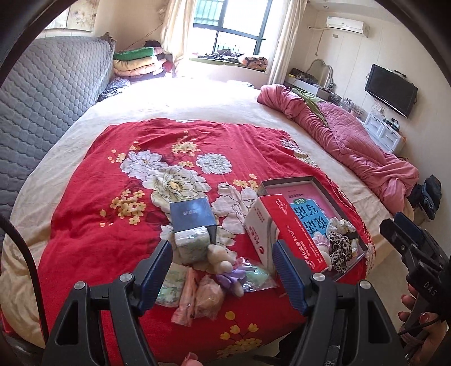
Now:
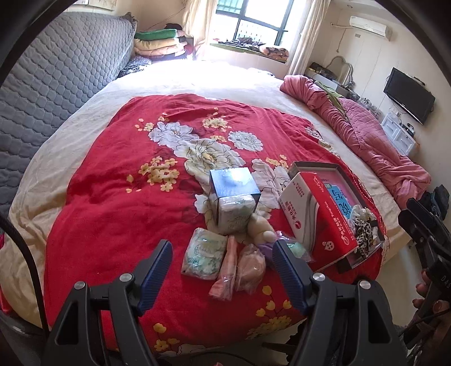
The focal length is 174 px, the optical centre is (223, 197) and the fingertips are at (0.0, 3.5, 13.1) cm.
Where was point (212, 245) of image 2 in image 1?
[173, 276]
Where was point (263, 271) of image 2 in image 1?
[219, 300]
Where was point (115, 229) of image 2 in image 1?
[91, 262]
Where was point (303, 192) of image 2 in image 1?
[263, 217]
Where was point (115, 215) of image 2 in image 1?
[91, 249]
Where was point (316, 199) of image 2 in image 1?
[276, 224]
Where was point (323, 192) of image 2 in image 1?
[286, 215]
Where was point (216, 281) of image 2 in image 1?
[176, 309]
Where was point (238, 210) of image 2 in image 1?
[192, 244]
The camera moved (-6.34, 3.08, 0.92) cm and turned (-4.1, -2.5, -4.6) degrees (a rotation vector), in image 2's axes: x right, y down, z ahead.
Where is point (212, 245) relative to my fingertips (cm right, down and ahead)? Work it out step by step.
In image 1: (173, 276)
Lens distortion: too large to triangulate
Estimated depth: about 26.1 cm
Right of the camera: about -1.7 cm
Down from the camera: about 7.5 cm
From the fingertips = (right, down, depth) - fingertips = (-1.7, 7.5, 26.1) - (0.0, 3.5, 13.1) = (-1.7, 4.0, 13.0) cm
Between the fingers? no
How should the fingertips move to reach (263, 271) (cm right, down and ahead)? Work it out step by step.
In image 1: (219, 300)
Lens distortion: too large to triangulate
Estimated depth: about 22.2 cm
Right of the camera: about 5.5 cm
Down from the camera: about 10.5 cm
From the fingertips = (right, down, depth) - fingertips = (5.5, 10.5, 22.2) - (0.0, 3.5, 13.1) = (5.5, 7.0, 9.1) cm
Between the fingers? no
